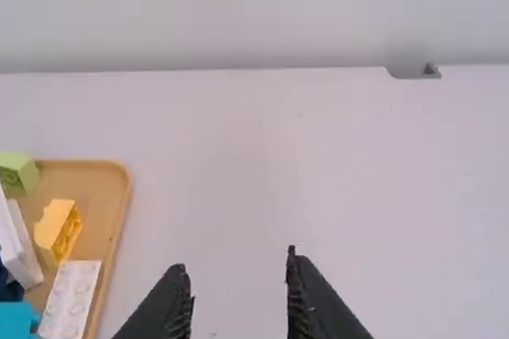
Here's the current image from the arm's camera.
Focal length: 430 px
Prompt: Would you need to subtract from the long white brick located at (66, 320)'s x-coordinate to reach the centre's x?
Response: no

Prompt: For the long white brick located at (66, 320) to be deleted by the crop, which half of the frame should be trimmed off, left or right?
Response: left

